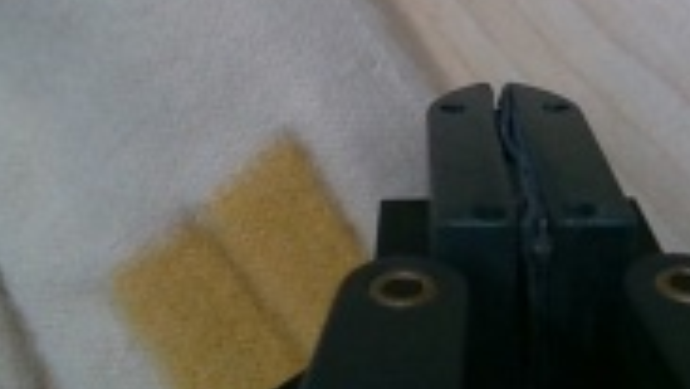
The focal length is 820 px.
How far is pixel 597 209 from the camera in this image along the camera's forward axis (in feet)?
0.243

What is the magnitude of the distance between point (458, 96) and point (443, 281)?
0.112 ft

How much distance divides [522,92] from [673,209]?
42mm

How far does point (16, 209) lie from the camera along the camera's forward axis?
5.35 inches

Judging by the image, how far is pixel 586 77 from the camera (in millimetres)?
126

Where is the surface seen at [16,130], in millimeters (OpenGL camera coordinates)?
(-51, 11, -135)

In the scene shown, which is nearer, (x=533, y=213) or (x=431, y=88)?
(x=533, y=213)

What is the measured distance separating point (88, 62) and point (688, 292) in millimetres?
91

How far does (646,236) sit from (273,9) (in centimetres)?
6.3

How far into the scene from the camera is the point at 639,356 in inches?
2.58

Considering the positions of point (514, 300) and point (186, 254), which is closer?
point (514, 300)

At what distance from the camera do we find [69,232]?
13.1cm

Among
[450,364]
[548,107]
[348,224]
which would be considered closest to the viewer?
[450,364]

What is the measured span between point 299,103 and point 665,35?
0.194 ft

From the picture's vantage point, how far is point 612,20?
0.415 ft

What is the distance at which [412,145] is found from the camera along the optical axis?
0.109 m

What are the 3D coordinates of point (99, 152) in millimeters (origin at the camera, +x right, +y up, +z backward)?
(-36, 7, -126)

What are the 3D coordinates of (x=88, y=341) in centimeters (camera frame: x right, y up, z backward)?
(-3.7, -2.1, -12.8)

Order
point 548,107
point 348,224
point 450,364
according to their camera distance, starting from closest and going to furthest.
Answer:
point 450,364 < point 548,107 < point 348,224

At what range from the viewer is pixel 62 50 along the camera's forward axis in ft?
0.413

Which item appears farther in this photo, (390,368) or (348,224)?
(348,224)

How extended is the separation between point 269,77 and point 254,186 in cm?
1.6

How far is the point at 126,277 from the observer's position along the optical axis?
125 mm
